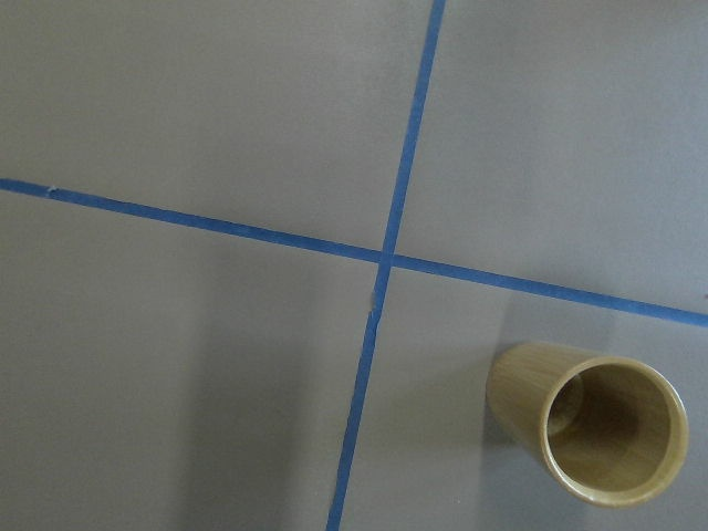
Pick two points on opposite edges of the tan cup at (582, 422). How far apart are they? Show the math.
Real span ≈ 7.9 cm
Edge pixels: (542, 464), (640, 363)
Span in the image = sqrt((640 - 542)^2 + (464 - 363)^2) = 141 px
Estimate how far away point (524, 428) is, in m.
0.32
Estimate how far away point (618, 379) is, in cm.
34.1
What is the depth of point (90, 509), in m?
0.41
